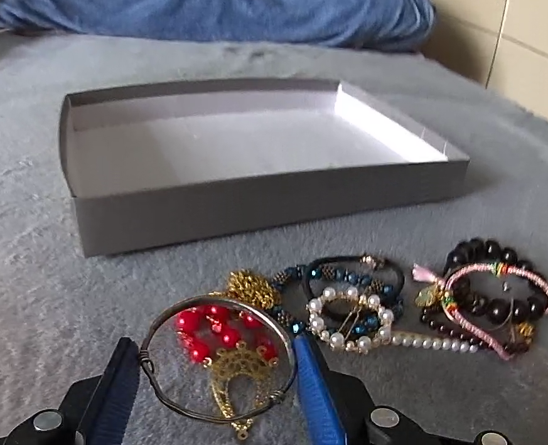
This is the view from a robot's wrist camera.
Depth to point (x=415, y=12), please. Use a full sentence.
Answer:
The z-distance from the camera to point (x=415, y=12) is 970 millimetres.
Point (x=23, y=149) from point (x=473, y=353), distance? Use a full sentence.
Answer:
The direct distance between point (x=23, y=149) and point (x=473, y=353) works out to 351 millimetres.
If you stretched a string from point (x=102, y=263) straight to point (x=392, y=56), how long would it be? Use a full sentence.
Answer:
The 3D distance between point (x=102, y=263) and point (x=392, y=56) comes to 1037 millimetres.
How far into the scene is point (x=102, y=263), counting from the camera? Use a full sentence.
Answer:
The photo places point (x=102, y=263) at a depth of 180 millimetres.
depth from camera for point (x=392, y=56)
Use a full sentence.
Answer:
Measured from the camera, point (x=392, y=56) is 990 millimetres away.
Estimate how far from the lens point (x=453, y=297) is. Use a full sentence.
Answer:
Seen from the camera, point (x=453, y=297) lies at a depth of 190 millimetres.
